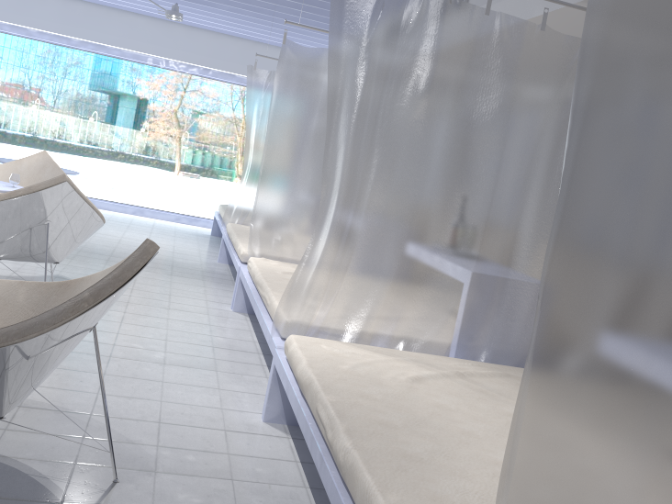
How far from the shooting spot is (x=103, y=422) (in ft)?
9.97

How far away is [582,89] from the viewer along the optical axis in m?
1.14

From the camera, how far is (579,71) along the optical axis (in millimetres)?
1144

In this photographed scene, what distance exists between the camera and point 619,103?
1163mm

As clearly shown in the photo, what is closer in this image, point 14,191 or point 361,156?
point 361,156

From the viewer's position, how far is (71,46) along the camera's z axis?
1002cm

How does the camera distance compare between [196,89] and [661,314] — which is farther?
[196,89]

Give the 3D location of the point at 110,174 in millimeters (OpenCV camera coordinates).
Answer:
(-3246, -1116, 11881)

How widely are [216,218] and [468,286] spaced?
20.3 feet

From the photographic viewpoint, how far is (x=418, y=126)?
133 inches

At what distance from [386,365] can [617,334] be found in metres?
1.78

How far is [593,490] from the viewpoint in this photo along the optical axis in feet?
4.17

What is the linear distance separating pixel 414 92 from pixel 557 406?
7.47ft

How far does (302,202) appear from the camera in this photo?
5.56 metres

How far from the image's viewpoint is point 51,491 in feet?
7.93

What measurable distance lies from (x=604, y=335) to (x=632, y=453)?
0.20 m

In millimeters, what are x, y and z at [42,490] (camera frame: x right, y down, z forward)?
(-844, 687, 2412)

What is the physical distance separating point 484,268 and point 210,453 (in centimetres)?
138

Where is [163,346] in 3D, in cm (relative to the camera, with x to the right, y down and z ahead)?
(-89, 49, 428)

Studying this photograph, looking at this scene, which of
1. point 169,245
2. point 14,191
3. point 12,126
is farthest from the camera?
point 12,126

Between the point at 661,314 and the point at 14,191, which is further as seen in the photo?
the point at 14,191

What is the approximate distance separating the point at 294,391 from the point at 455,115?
1387mm

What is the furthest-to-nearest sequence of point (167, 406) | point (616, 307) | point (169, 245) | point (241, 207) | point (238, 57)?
point (238, 57) → point (169, 245) → point (241, 207) → point (167, 406) → point (616, 307)
